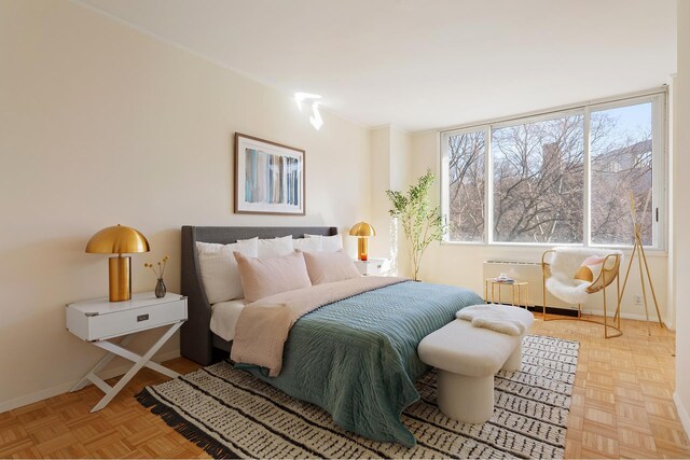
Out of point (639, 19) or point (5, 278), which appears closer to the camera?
point (5, 278)

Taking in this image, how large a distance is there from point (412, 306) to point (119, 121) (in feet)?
8.49

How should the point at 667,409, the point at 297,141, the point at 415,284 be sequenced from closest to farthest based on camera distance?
1. the point at 667,409
2. the point at 415,284
3. the point at 297,141

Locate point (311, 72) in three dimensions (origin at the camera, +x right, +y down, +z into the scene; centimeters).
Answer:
(-34, -159, 354)

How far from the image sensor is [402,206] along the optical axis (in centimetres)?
511

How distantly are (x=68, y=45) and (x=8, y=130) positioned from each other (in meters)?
0.72

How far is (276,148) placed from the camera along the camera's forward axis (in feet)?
12.7

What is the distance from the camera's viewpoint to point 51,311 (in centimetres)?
233

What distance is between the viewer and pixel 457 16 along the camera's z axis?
263 centimetres

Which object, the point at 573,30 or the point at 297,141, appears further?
the point at 297,141

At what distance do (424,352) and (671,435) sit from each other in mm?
1365

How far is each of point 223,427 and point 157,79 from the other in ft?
8.78

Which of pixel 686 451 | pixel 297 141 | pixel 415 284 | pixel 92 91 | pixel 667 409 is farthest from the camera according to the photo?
pixel 297 141

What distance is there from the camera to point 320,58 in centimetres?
325

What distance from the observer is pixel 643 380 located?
2537mm

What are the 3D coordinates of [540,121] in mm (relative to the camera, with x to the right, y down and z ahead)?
(2714, -1510, 4848)

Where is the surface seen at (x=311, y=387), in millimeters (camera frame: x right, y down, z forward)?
(-202, 937, 2080)

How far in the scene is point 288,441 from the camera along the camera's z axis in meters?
1.85

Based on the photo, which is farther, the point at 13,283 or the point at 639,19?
the point at 639,19

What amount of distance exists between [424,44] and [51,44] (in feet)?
9.03

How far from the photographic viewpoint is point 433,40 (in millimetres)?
2947

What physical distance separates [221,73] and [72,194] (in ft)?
5.64

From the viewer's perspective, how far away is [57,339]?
7.77 feet
